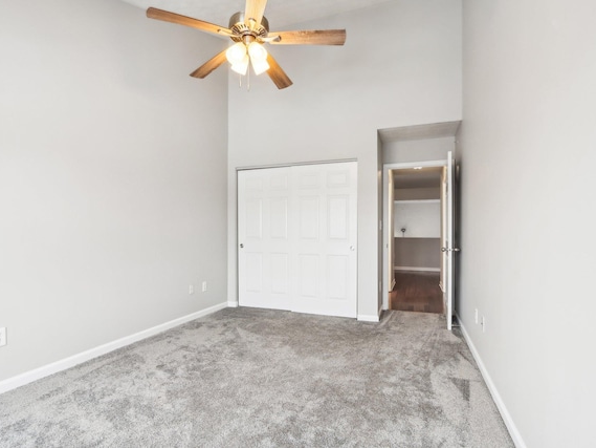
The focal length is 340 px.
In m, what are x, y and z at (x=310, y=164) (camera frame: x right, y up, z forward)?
(0.15, 0.75, 4.28)

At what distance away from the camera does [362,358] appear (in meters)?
2.90

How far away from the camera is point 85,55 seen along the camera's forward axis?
9.22 feet

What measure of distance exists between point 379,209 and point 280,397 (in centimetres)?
267

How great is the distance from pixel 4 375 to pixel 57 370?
347 mm

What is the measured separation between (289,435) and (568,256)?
1552 mm

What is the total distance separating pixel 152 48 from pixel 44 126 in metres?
1.44

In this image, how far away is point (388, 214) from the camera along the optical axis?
4.77 metres

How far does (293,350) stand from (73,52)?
10.2ft

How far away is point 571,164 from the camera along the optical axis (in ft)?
3.99

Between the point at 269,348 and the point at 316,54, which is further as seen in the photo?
the point at 316,54

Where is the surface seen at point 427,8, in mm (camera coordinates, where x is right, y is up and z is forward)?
(1423, 2360, 3795)

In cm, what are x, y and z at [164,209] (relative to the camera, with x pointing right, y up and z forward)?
(-142, 16, 360)

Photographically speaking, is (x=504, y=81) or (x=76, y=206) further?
(x=76, y=206)

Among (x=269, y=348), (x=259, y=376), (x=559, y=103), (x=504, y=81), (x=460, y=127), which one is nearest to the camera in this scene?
(x=559, y=103)

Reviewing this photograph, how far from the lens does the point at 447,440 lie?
71.7 inches

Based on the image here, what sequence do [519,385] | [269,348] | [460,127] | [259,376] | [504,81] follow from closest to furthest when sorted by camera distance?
[519,385] → [504,81] → [259,376] → [269,348] → [460,127]

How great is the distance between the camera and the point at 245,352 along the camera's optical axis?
3.03 metres

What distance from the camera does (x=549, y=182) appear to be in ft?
4.59

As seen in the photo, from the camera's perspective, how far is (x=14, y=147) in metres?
2.35

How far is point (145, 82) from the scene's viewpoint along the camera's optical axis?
132 inches

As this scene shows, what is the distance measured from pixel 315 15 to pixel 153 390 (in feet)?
13.9
